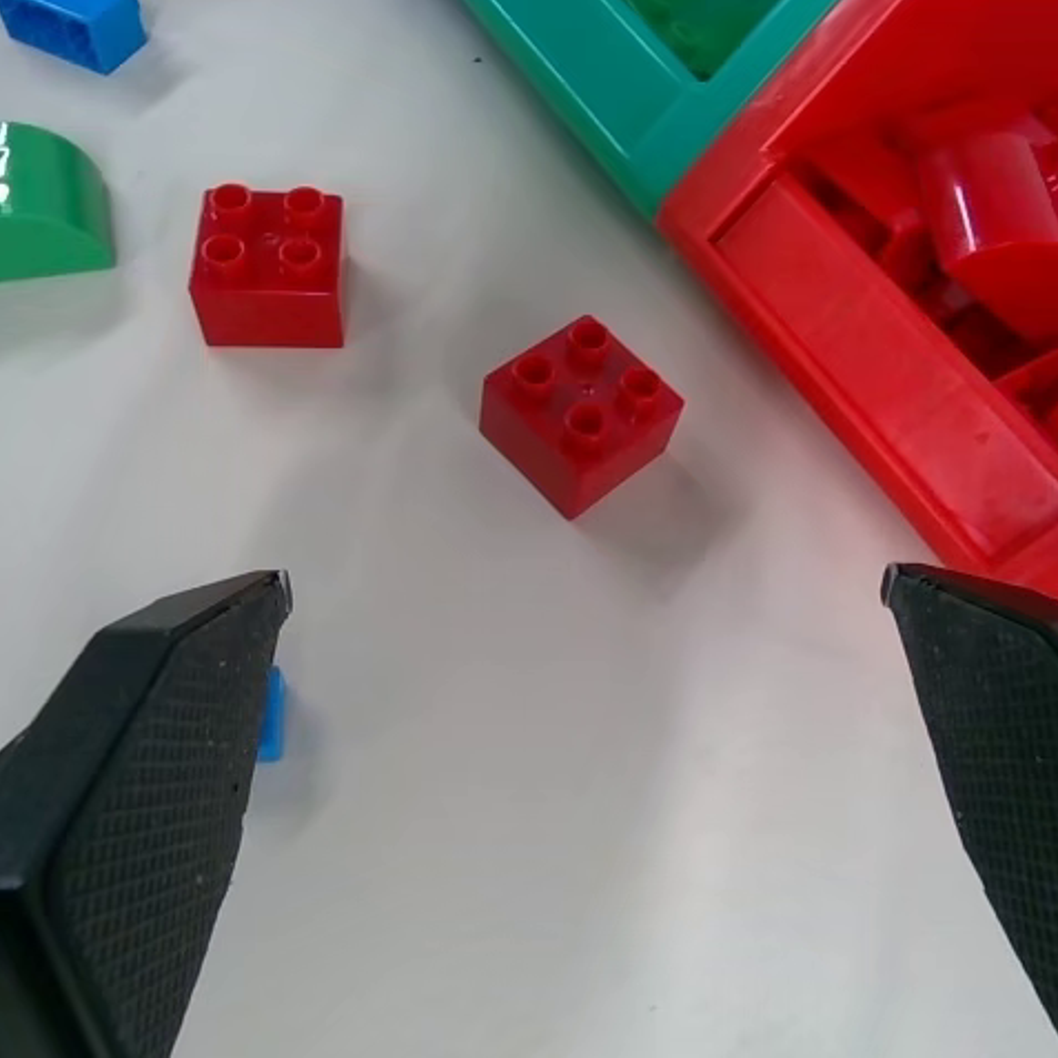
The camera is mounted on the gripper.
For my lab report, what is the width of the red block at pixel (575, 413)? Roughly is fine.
36 mm
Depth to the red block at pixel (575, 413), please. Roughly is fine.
182 mm
